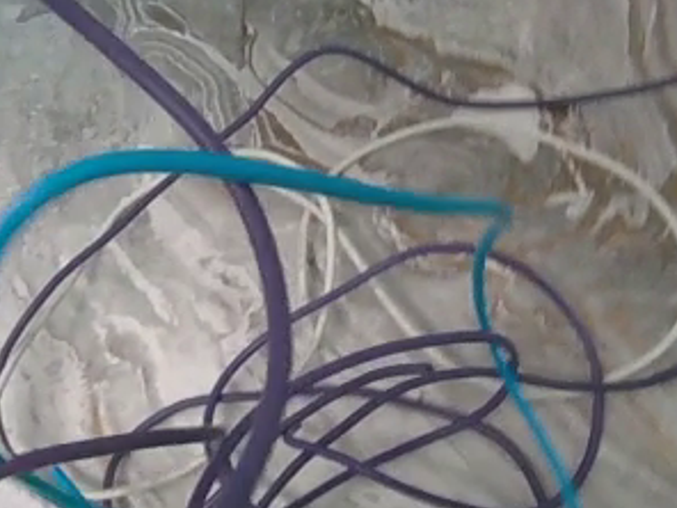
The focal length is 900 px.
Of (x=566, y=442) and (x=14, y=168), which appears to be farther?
(x=14, y=168)

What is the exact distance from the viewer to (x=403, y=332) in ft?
0.59

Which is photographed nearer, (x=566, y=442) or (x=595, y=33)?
(x=566, y=442)

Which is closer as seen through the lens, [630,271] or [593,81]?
[630,271]

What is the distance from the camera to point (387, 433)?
0.17 metres

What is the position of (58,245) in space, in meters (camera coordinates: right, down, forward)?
(-0.064, -0.002, 0.203)

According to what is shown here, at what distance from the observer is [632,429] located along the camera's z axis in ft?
0.54

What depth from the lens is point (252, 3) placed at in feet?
0.76

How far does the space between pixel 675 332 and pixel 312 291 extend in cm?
7.3

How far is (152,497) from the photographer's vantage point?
17.1 cm

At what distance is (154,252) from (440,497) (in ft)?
0.27

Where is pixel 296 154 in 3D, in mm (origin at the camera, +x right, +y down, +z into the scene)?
(-10, -23, 207)

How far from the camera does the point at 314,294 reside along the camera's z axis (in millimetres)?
188

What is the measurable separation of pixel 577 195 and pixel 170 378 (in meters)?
0.09

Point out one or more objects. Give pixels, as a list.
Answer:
- cables (277, 392)

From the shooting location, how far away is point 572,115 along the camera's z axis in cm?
20.1

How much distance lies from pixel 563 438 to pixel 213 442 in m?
0.07

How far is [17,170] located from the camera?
216 mm
